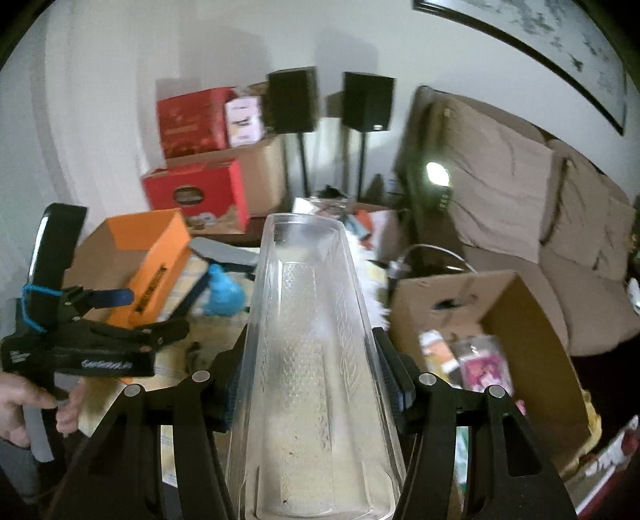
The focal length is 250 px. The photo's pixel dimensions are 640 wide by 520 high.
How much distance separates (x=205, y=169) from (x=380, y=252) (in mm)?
580

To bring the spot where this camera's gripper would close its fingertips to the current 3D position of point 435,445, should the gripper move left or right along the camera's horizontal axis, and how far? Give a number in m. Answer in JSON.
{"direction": "right", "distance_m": 0.030}

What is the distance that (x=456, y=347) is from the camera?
0.333 metres

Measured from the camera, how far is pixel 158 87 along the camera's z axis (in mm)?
568

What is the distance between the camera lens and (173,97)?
0.535 metres

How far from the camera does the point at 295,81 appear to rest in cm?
57.8

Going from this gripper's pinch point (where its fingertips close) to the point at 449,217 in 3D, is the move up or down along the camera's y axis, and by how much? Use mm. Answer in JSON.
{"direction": "up", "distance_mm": 164}

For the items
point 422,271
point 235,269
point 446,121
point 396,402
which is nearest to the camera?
point 396,402

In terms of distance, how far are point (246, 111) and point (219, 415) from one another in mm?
784

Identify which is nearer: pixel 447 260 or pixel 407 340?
pixel 407 340

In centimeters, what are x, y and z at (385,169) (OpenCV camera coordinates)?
(33.4, -44.5, 104.0)

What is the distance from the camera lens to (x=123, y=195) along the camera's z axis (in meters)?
0.495

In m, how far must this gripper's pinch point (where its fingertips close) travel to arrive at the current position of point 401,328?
0.218

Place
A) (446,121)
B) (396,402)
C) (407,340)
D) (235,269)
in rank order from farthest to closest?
1. (446,121)
2. (235,269)
3. (407,340)
4. (396,402)

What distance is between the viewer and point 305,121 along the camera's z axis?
68.5 cm

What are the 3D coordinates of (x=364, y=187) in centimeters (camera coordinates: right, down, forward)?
(24.3, -37.2, 110.9)

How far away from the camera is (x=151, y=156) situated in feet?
2.067

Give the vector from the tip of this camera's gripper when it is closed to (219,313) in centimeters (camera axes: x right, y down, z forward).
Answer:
(-13.9, 3.4, 21.0)

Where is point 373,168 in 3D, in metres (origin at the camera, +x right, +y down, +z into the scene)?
(0.277, -0.449, 1.042)

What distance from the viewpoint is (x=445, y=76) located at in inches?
26.69

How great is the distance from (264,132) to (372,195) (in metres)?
0.600

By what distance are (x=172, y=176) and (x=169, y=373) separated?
1.921 ft

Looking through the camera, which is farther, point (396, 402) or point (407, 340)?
point (407, 340)

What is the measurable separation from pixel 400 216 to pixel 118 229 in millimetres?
816

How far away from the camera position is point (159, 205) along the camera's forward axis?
26.76 inches

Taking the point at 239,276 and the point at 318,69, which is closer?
the point at 239,276

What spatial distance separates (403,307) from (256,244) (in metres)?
0.560
